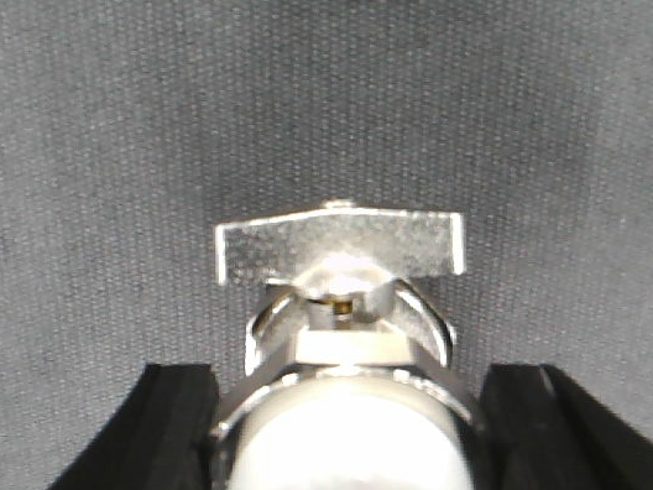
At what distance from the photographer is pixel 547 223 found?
0.527 feet

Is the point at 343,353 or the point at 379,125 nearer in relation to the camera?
the point at 343,353

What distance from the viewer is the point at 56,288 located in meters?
0.170

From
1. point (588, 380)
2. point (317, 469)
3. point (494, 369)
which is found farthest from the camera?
point (588, 380)

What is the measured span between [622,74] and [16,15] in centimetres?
14.8

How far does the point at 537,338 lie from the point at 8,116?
0.150 meters

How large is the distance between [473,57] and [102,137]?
95 millimetres

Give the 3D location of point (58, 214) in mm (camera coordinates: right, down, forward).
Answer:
(-70, -8, 164)

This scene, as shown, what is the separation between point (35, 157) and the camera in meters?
0.160

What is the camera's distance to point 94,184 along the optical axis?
0.161 meters

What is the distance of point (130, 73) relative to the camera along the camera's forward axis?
0.505 feet

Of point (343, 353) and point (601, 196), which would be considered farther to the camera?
point (601, 196)

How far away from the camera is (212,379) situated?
0.336ft

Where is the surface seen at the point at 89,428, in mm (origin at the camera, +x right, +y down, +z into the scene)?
(-68, 53, 181)

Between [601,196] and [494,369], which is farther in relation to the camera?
[601,196]

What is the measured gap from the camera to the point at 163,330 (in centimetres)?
17.1

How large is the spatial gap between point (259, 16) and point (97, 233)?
0.230 ft

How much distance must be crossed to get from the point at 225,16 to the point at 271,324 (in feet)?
0.247

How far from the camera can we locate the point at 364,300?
4.38 inches

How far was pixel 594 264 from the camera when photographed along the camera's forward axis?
163 millimetres

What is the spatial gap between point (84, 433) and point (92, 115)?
0.091 metres

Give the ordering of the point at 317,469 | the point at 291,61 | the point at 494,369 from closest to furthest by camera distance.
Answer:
1. the point at 317,469
2. the point at 494,369
3. the point at 291,61

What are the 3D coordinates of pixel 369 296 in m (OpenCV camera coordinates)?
(0.008, 0.009, 0.111)
